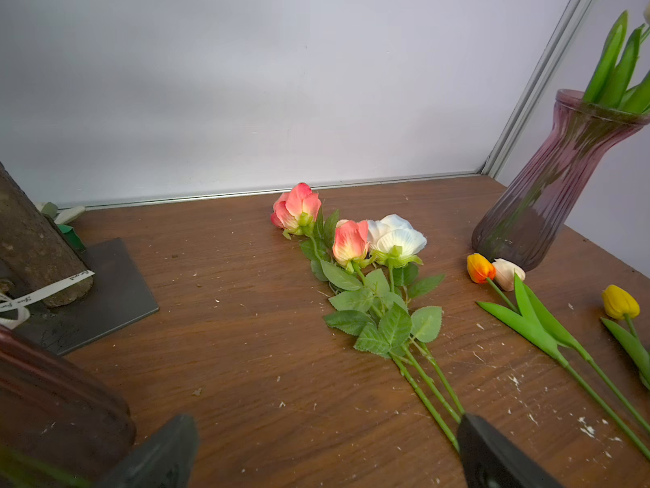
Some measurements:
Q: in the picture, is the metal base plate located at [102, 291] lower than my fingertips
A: No.
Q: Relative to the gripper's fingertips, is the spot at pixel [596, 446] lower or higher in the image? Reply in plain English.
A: In the image, the spot at pixel [596, 446] appears lower than the gripper's fingertips.
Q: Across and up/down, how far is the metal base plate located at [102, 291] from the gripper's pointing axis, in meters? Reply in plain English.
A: The alignment correction needed for the metal base plate located at [102, 291] in the gripper frame is 0.245 meters to the left and 0.074 meters down.
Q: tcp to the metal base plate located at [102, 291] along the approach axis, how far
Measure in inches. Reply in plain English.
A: The approach depth from the fingertips to the metal base plate located at [102, 291] is about 7.7 inches.
